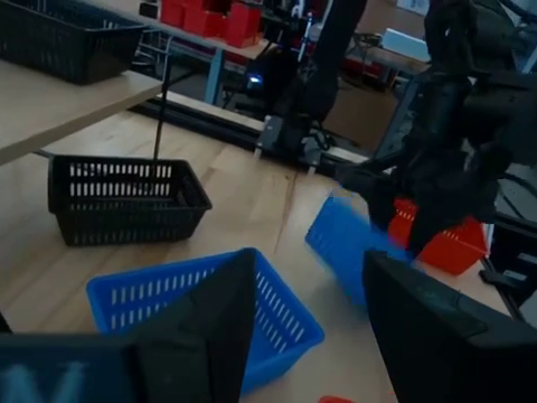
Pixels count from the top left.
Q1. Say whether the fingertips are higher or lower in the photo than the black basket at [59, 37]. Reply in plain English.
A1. The fingertips are lower in the photo.

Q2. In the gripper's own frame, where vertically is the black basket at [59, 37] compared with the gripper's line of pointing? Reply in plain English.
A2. Moving 8.6 cm up aligns it.

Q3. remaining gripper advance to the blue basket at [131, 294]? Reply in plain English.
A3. It's 15.4 cm.

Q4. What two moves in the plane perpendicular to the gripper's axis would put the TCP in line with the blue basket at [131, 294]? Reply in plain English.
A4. The offset is 13.3 cm to the left and 11.3 cm down.

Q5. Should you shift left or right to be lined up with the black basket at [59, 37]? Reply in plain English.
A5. Left, I think.

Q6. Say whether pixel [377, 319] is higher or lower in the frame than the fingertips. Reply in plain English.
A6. In the frame, pixel [377, 319] appears lower than the fingertips.

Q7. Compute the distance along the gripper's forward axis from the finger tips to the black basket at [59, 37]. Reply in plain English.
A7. Around 24.0 cm forward.

